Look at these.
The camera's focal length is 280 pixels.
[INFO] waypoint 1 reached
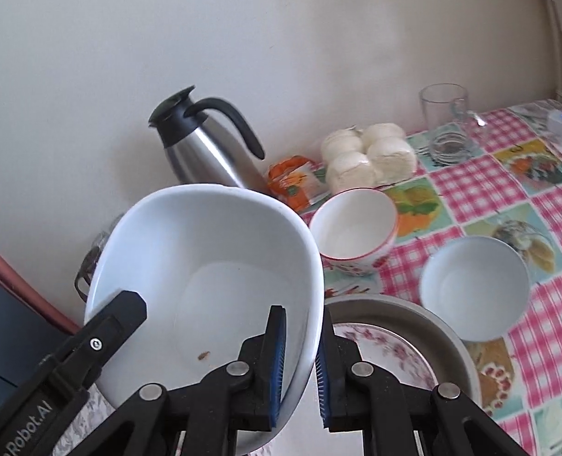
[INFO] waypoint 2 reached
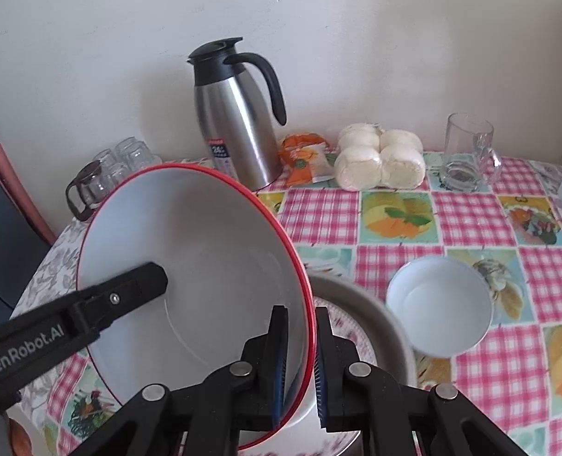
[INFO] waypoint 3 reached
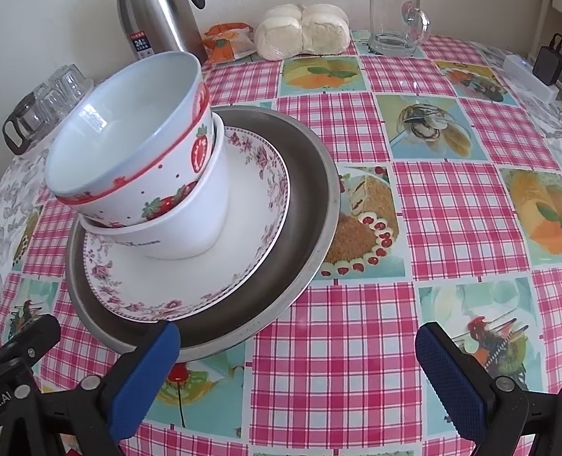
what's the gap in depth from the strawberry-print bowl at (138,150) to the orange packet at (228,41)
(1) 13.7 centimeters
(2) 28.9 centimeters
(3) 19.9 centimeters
2
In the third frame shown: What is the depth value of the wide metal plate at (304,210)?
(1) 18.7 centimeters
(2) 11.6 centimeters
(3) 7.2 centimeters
1
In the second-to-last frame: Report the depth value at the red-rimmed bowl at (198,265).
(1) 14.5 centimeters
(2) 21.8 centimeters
1
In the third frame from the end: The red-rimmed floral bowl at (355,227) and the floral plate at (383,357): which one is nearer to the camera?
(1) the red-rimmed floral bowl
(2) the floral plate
2
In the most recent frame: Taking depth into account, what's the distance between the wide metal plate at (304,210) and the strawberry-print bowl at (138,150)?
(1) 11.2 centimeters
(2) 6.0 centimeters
1
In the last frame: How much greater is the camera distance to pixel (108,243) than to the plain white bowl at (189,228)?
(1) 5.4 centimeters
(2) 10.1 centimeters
1
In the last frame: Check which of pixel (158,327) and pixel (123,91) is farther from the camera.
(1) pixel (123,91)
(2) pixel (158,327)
1
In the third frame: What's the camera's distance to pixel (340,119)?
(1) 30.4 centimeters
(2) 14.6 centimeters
1
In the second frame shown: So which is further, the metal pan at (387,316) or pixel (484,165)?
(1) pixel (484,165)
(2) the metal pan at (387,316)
1
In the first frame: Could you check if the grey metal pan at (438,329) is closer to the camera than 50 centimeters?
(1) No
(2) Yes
2
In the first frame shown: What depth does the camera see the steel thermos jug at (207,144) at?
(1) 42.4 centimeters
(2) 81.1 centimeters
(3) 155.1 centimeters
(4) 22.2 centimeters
1
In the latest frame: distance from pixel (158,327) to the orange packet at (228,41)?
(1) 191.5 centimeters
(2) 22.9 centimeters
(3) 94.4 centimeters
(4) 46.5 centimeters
4
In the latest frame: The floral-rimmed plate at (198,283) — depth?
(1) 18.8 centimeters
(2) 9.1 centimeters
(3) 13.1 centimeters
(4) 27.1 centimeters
1
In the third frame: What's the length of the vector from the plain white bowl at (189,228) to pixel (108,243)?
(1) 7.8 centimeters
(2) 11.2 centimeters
2
